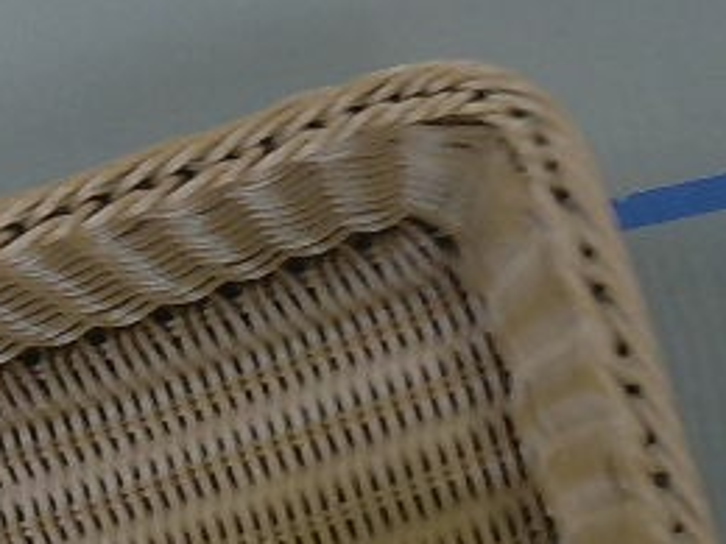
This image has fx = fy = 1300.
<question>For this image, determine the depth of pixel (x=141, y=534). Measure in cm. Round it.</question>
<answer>39 cm</answer>
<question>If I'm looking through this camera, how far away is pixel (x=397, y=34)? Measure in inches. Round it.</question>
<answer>15 in</answer>
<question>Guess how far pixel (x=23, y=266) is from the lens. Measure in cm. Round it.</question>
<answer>35 cm</answer>
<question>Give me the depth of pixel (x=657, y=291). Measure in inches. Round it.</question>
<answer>15 in</answer>
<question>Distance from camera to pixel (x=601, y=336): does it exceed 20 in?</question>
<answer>No</answer>
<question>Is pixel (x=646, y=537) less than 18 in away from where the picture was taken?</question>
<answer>Yes</answer>
